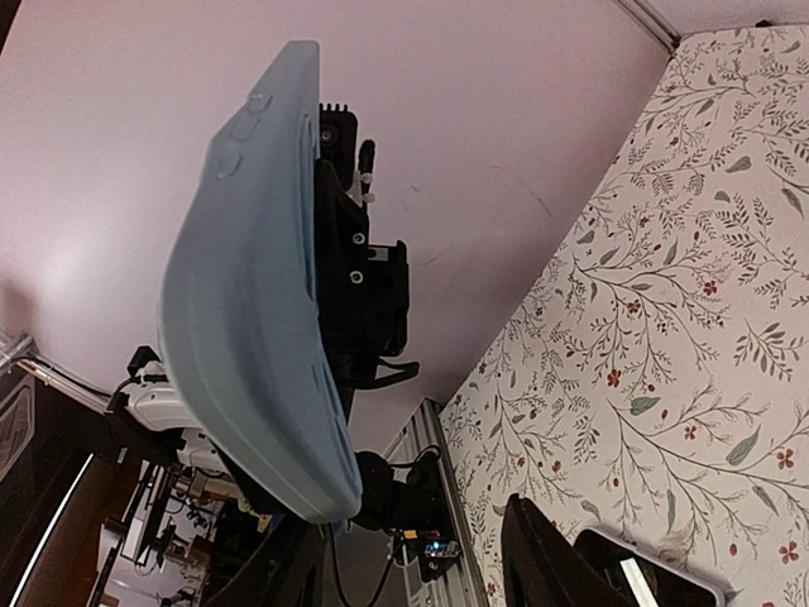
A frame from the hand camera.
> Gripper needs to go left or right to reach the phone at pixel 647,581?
For the phone at pixel 647,581, it's right.
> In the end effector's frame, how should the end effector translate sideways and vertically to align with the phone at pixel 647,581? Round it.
Move 17 centimetres right and 19 centimetres down.
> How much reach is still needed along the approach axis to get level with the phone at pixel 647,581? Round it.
Around 6 centimetres forward.
